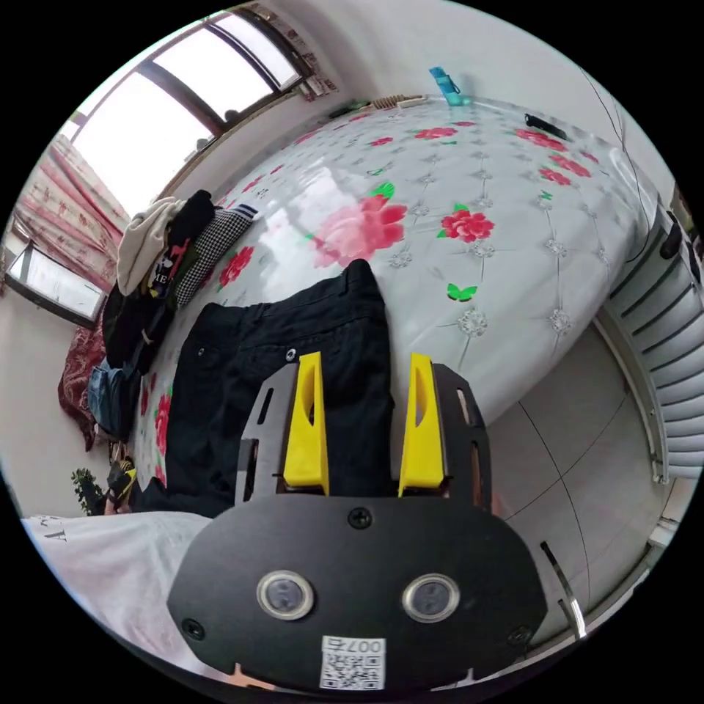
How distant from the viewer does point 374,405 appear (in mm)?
201

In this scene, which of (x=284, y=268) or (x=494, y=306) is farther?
(x=284, y=268)

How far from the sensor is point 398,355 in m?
0.219

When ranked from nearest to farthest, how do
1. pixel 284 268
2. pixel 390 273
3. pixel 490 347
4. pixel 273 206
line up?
pixel 490 347
pixel 390 273
pixel 284 268
pixel 273 206

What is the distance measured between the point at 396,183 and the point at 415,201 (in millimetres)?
85

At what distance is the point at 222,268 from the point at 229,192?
951mm

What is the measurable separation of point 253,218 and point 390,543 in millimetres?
772

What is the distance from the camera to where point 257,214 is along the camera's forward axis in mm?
523

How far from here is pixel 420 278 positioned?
0.234m

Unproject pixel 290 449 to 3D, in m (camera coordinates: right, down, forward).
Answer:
(-0.023, 0.032, 0.068)

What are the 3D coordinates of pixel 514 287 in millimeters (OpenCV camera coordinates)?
(182, -82, 183)

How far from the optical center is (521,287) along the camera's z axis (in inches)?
7.06

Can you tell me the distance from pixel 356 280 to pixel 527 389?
0.233m

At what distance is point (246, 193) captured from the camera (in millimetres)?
703

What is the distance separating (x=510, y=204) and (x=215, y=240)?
0.704m

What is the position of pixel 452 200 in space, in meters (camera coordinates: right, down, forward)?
(0.156, -0.252, 0.248)

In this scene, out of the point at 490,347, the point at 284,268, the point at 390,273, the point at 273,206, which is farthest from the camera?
the point at 273,206

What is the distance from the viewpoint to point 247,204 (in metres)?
0.619

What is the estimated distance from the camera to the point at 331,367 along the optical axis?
0.230 meters

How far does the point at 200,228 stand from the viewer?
442mm

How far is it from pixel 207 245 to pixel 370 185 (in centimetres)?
48.5

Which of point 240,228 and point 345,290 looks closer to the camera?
point 345,290

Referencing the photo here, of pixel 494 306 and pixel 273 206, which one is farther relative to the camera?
pixel 273 206
